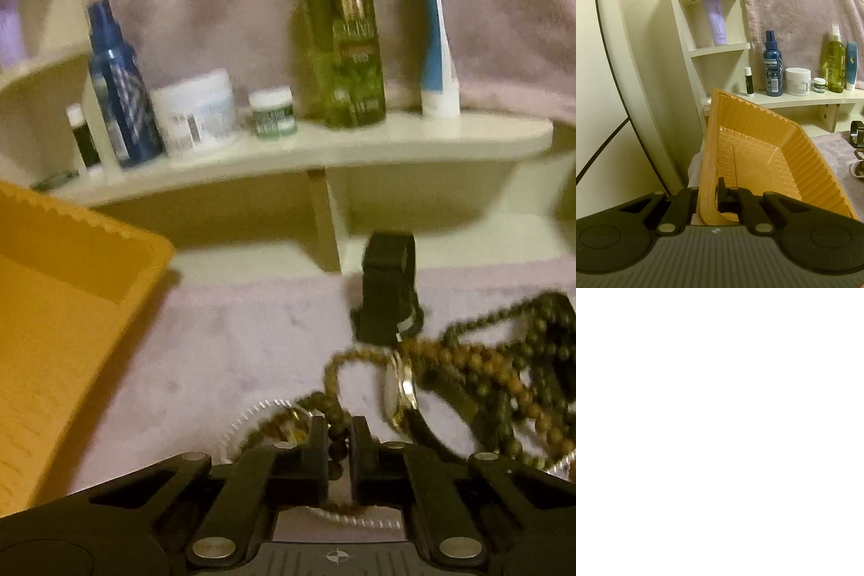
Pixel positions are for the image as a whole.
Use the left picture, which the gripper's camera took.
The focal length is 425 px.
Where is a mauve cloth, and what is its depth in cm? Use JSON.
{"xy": [237, 342], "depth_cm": 25.6}
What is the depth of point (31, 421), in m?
0.217
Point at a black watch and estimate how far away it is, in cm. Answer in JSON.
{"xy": [389, 289], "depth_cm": 22.7}
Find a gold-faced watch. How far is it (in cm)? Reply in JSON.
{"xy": [400, 390], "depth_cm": 18.5}
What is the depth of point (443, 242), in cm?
32.4
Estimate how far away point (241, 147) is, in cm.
27.6
